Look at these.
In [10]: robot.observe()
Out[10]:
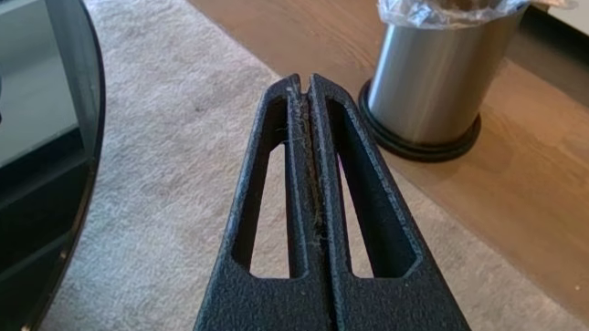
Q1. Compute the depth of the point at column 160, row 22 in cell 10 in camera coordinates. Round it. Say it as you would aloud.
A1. one hundred twenty-eight centimetres

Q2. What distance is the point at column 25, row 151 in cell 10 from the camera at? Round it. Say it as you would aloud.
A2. forty-six centimetres

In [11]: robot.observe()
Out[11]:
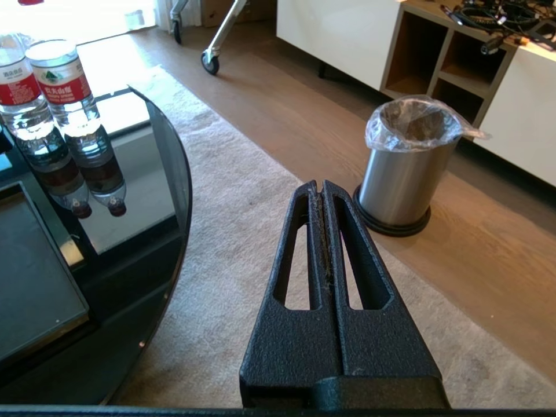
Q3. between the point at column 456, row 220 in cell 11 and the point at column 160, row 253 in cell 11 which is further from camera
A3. the point at column 456, row 220 in cell 11

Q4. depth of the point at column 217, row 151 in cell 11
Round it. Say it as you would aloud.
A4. one hundred thirty centimetres

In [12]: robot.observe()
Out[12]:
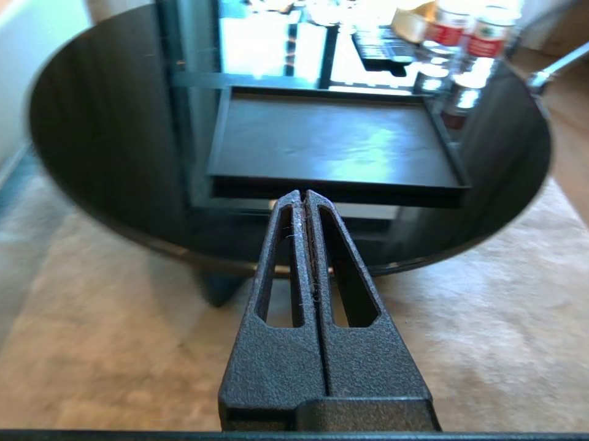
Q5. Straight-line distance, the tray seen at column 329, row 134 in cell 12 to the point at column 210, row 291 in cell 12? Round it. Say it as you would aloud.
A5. forty-four centimetres

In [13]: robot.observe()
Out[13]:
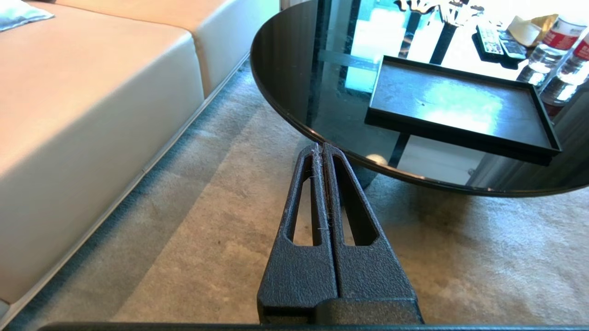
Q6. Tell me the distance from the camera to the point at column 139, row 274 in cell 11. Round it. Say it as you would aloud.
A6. forty-three centimetres

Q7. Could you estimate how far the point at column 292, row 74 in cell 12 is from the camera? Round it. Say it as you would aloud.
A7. seventy-nine centimetres

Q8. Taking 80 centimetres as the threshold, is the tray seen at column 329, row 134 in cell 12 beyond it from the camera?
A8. no

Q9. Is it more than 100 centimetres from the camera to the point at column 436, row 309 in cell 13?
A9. no

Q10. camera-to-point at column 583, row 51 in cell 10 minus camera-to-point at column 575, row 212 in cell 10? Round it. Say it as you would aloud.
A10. twenty-seven centimetres

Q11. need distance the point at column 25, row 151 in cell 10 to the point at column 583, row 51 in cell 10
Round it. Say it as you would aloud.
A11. one hundred twenty-three centimetres

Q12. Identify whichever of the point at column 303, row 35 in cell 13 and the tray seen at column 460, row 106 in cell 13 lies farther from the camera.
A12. the point at column 303, row 35 in cell 13

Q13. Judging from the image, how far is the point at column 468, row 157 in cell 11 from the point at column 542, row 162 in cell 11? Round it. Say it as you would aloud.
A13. twenty-seven centimetres

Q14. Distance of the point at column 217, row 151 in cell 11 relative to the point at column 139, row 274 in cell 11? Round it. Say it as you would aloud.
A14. ninety-one centimetres

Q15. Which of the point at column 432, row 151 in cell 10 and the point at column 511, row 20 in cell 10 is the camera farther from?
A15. the point at column 432, row 151 in cell 10

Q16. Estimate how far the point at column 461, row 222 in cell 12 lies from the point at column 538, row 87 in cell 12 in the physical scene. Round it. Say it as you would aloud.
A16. one hundred fifty centimetres

